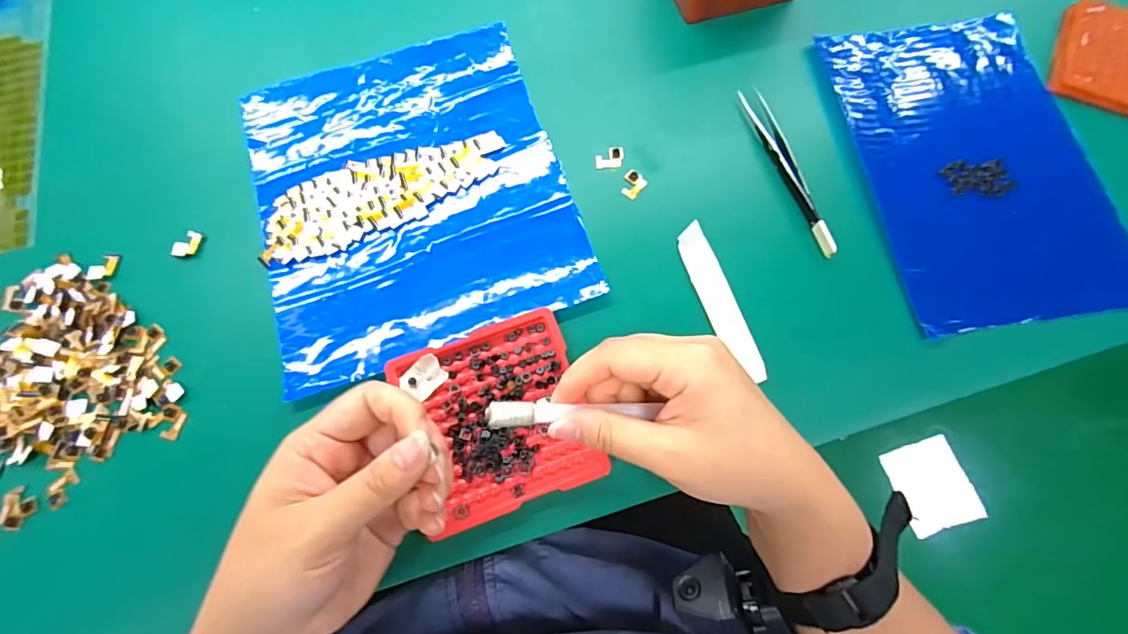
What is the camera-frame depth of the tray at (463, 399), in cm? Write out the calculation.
Opposite edges: (388, 383), (558, 325)
Actual size parallel to the image plane ≈ 10.0 cm
Size in pixels = √((558 - 388)² + (383 - 325)²) = 180 px
Focal length ≈ 510 px
Depth = focal length × actual size / size in pixels = 510 × 10.0 / 180 = 28.3 cm
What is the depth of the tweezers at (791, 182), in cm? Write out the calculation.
Opposite edges: (743, 92), (831, 257)
Actual size parallel to the image plane ≈ 12.1 cm
Size in pixels = √((831 - 743)² + (257 - 92)²) = 187 px
Depth = focal length × actual size / size in pixels = 510 × 12.1 / 187 = 33.0 cm
